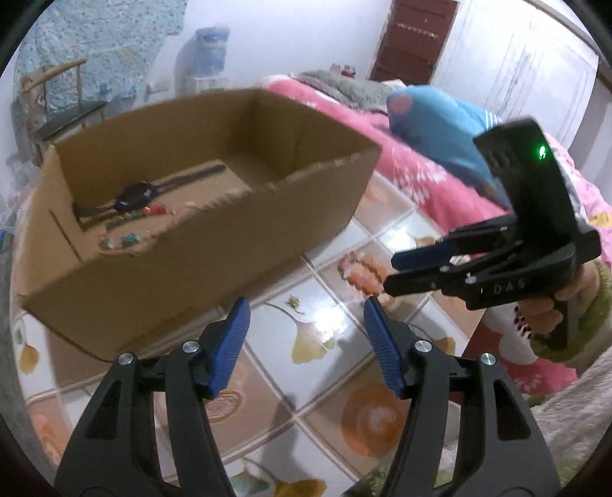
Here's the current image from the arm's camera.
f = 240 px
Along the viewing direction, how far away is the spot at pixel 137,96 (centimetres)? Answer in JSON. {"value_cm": 107.9}
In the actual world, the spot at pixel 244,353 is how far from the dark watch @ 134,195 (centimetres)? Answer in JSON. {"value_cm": 21.8}
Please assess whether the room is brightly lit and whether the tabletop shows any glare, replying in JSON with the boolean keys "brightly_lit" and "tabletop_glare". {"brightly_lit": true, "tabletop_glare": true}
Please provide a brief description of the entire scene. An open cardboard box holding a watch and beaded items rests on a table with a tile-patterned surface, and another beaded item lies on the table nearby. A hand at the right holds a black gripper device with a green light, while two further black gripper fingers with blue tips extend from the bottom of the view. A bed with pink bedding, a chair and a water bottle are visible in the background.
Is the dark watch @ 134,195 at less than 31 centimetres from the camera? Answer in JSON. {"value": true}
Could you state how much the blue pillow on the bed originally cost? The price of the pillow cannot be determined from this photograph.
